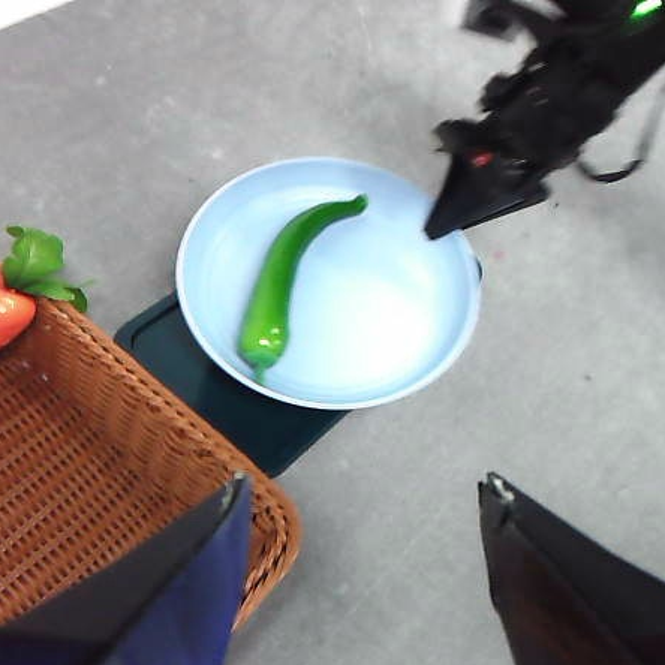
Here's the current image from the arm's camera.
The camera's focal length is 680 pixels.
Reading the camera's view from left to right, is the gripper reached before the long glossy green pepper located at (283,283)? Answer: No.
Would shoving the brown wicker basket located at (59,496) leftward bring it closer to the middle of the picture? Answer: No.
